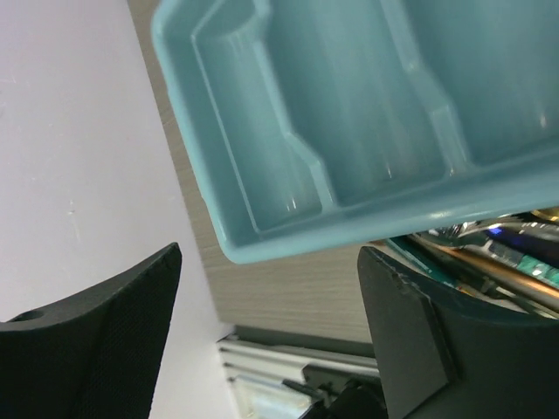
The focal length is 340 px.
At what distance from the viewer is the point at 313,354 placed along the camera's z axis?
469 millimetres

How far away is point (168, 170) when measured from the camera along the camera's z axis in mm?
602

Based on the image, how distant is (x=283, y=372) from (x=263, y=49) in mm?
443

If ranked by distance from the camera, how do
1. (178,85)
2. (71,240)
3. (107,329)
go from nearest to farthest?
(107,329), (178,85), (71,240)

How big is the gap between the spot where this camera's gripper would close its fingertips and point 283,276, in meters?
0.329

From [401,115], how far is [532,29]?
0.107 m

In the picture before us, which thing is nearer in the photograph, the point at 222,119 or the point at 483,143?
the point at 483,143

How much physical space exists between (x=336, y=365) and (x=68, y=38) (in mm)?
621

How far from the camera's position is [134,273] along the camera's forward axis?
0.367 feet

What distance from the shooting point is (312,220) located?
32.8 centimetres

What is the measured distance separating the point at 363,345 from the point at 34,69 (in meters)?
0.588

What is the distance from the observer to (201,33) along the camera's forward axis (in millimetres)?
394

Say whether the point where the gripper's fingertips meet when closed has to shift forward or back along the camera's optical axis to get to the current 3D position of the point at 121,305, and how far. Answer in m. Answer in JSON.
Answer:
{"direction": "back", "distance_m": 0.057}

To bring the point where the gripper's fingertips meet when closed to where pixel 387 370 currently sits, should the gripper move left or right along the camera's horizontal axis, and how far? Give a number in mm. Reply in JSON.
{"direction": "right", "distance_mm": 40}

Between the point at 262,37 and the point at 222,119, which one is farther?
the point at 222,119

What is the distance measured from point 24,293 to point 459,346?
0.532 m

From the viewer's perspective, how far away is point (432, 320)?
0.272 ft

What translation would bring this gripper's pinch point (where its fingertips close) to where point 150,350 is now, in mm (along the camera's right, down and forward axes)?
(-40, 28, -36)

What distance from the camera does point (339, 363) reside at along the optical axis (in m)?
0.439

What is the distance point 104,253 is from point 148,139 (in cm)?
20.6

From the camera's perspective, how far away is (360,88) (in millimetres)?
330

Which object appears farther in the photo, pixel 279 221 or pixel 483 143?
pixel 279 221

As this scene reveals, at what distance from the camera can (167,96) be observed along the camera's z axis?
1.854 ft

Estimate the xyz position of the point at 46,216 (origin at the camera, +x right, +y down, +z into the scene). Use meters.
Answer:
(-0.325, 0.006, 0.472)

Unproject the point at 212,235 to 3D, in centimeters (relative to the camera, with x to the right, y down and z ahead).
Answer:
(-11.1, 3.9, 56.4)

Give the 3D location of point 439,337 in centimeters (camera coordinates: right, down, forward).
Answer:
(3.7, 2.9, 8.0)

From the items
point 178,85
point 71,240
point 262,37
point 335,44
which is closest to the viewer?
point 262,37
